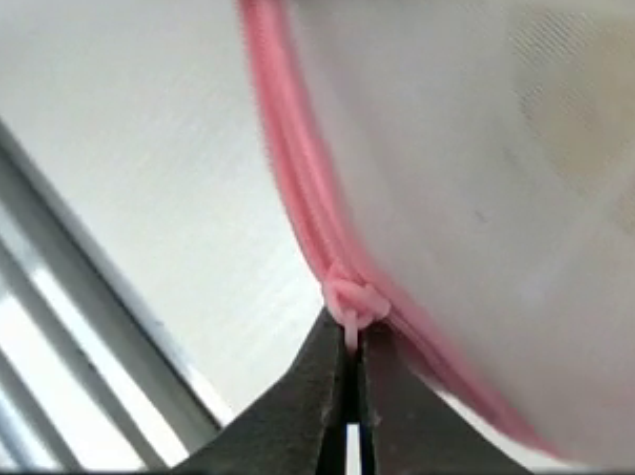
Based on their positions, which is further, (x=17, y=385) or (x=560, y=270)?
(x=17, y=385)

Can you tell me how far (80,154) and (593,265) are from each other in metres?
0.19

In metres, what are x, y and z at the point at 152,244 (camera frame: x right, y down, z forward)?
(-0.058, 0.002, 0.296)

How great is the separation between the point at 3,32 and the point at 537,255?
8.96 inches

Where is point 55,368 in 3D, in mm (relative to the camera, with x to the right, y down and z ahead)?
(-98, 49, 315)

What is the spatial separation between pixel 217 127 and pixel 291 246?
0.05 metres

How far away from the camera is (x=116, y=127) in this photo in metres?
0.30

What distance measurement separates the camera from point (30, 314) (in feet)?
1.05

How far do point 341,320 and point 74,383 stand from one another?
20.4cm

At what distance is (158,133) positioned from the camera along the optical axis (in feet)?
0.97

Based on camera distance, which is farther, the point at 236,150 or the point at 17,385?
the point at 17,385

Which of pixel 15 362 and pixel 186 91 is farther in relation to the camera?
pixel 15 362

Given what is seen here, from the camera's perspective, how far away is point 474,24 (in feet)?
0.76

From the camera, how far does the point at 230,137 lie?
0.924 ft

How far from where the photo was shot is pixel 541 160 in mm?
232

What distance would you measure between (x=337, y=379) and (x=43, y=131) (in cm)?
24.6

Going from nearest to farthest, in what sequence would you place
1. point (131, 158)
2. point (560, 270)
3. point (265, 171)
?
1. point (560, 270)
2. point (265, 171)
3. point (131, 158)

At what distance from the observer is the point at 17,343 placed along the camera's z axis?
1.062 feet

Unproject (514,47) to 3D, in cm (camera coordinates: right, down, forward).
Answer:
(5.6, -5.5, 23.2)

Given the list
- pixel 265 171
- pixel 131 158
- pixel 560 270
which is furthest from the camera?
pixel 131 158

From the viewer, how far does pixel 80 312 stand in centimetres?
31.1

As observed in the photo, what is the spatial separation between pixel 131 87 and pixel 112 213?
4.6 cm

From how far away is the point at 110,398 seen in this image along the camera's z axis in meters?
0.30
